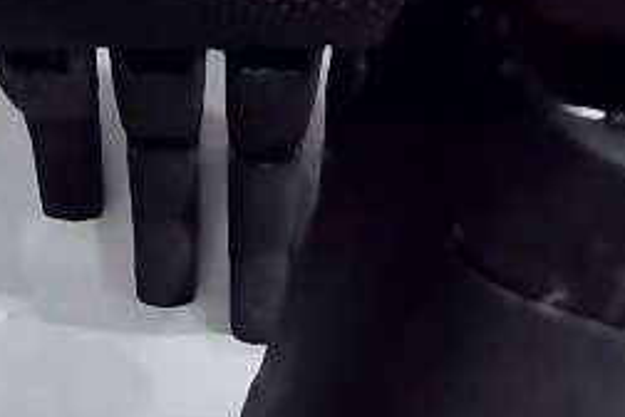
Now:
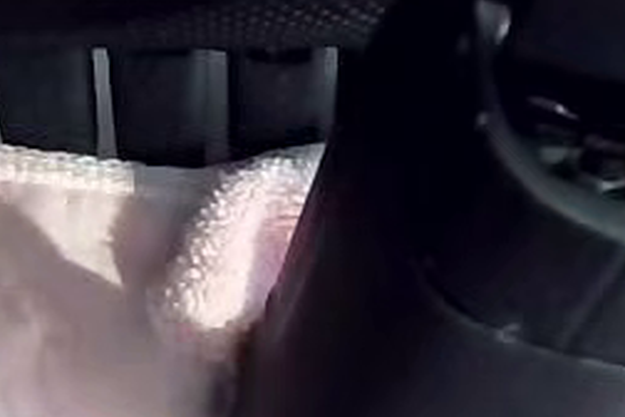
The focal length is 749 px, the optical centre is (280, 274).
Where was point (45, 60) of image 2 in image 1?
on the gripper
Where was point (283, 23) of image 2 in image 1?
on the gripper
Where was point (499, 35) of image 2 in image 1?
on the gripper
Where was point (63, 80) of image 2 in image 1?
on the gripper
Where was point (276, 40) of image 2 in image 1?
on the gripper
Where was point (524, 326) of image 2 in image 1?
on the gripper
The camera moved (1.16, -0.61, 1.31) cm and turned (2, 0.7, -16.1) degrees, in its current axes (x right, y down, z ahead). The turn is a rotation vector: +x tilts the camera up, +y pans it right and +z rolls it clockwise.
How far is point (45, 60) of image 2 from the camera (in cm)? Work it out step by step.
Same point in image 1: it moves with the camera, so can't triangulate
Depth by eye ≈ 9.7 cm
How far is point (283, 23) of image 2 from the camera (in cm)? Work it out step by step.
Same point in image 1: it moves with the camera, so can't triangulate
Depth by eye ≈ 7.1 cm
